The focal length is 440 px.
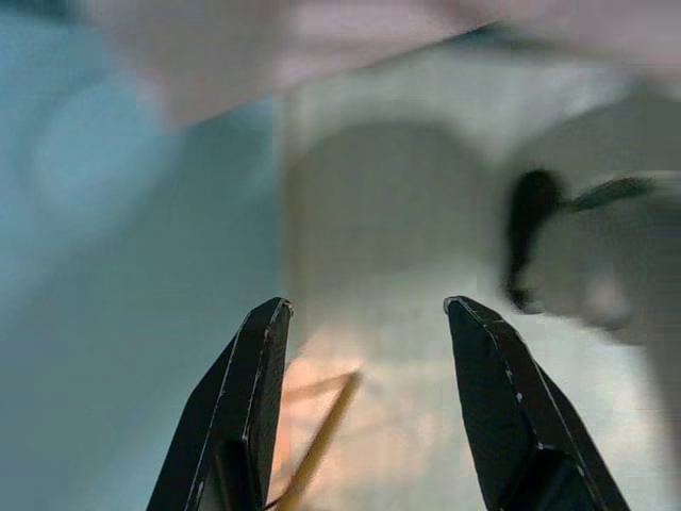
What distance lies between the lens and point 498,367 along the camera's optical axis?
0.267 feet

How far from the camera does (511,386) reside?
75 millimetres

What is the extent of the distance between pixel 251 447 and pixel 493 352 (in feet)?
0.16

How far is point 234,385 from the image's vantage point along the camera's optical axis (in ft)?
0.25

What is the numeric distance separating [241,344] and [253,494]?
0.086 feet

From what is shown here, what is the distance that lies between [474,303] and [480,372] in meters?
0.02

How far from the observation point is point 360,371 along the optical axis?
0.71m

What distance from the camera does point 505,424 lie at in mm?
77

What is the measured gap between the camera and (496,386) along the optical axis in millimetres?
82

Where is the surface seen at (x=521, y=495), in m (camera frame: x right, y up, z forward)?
(0.030, -0.041, 0.074)

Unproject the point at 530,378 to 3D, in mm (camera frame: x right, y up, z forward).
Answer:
(33, -22, 77)

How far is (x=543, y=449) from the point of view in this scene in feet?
0.21

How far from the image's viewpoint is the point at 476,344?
0.10 meters

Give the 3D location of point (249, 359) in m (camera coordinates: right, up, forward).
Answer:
(-0.018, -0.020, 0.081)

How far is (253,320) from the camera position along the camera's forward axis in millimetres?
92
